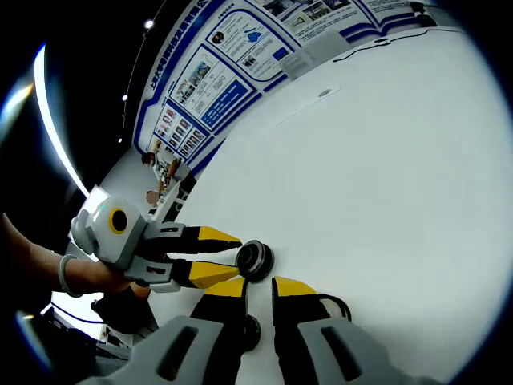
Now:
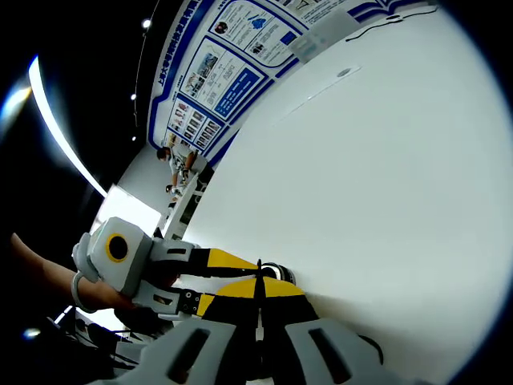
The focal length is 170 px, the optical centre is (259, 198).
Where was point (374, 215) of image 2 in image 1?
[333, 203]
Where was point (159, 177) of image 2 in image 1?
[141, 183]
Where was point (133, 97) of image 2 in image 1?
[124, 98]
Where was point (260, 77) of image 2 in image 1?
[248, 90]
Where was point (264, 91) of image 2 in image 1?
[251, 104]
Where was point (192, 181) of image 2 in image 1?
[174, 188]
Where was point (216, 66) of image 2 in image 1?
[208, 76]
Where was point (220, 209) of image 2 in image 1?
[204, 210]
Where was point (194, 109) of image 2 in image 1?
[181, 116]
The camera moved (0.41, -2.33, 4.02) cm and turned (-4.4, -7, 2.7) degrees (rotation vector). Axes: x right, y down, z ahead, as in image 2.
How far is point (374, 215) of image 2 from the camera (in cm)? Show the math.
Same point in image 1: (333, 203)
Lens distortion: too large to triangulate
Depth ≈ 10.6 cm
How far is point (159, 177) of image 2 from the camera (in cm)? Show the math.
Same point in image 1: (141, 183)
Lens distortion: too large to triangulate
Depth ≈ 402.3 cm
